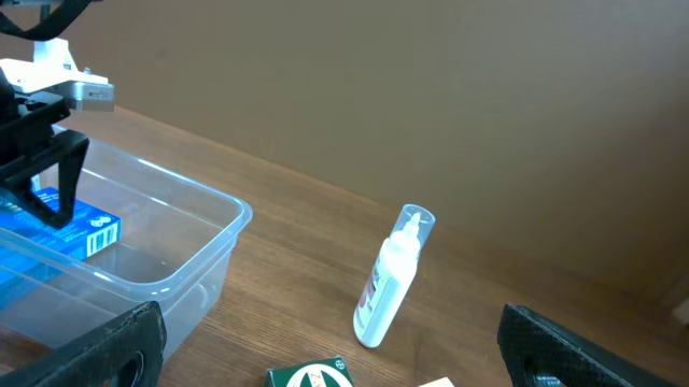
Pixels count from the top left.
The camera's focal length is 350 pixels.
What's the fingertip-to-target distance if the target is the bottle? In inches, please. Digits only.
Answer:
8
Project the fingertip-to-white label near (369, 300) vector onto the approach axis: how long is it? In inches, please. Digits only.
Answer:
7
What side-to-side motion aligns the claw with the white label near (369, 300)? In inches, please.
Answer:
right by 1
